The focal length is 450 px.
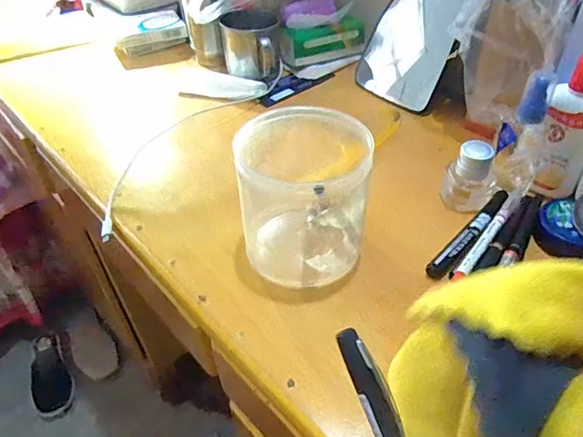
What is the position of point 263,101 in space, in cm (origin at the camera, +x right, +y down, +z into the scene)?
(-4.0, -16.9, 65.3)

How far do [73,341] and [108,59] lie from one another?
2.511ft

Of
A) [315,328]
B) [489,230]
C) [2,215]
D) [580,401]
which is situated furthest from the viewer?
[2,215]

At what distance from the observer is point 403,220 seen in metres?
0.470

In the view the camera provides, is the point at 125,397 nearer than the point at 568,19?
No

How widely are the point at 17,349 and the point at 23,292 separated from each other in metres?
0.206

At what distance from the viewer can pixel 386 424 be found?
20.7 centimetres

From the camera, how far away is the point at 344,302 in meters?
0.395

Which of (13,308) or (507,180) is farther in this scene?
(13,308)

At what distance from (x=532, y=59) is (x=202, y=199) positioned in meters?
0.389

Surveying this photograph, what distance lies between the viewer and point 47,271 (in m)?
1.120

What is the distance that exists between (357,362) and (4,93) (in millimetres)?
716

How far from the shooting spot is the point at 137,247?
17.93 inches

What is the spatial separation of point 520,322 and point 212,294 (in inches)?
10.08

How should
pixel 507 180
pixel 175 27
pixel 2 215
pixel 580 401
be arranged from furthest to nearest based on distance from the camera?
pixel 2 215
pixel 175 27
pixel 507 180
pixel 580 401

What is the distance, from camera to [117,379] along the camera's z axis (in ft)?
3.710

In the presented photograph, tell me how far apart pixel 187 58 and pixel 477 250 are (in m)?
0.577

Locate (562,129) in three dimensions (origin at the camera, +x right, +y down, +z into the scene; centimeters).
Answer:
(26.6, -8.7, 42.9)

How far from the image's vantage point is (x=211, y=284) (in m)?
0.412

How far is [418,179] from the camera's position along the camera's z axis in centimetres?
52.1

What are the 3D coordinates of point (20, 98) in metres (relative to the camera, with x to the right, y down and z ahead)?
(-0.408, -0.182, 0.710)

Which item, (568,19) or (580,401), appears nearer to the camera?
(580,401)

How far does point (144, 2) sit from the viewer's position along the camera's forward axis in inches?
32.23
